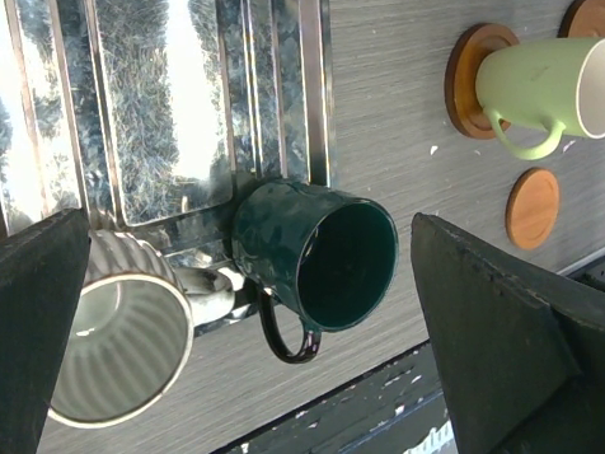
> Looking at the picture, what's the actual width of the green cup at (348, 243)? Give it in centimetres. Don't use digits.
ten centimetres
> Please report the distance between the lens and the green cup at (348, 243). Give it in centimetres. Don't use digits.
forty centimetres
